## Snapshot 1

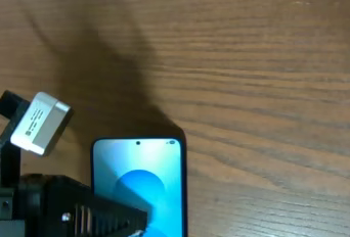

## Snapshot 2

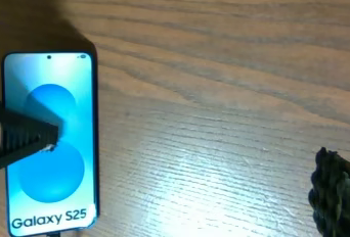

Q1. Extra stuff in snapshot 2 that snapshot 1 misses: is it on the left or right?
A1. right

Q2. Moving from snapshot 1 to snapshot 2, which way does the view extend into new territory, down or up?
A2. down

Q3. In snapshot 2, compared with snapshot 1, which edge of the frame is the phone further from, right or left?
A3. right

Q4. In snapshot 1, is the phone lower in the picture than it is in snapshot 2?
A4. yes

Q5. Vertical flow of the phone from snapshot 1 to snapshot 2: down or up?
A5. up

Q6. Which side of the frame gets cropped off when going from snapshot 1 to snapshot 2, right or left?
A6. left

